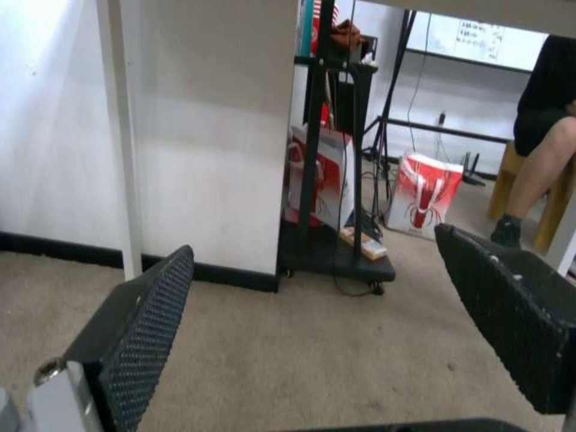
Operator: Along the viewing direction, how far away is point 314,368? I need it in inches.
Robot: 29.4in
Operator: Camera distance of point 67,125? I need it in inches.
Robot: 32.8in
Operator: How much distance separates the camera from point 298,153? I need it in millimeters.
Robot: 1064mm
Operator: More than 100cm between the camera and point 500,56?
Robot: yes
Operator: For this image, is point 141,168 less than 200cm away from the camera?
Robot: yes
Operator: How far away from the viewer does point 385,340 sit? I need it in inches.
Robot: 34.1in
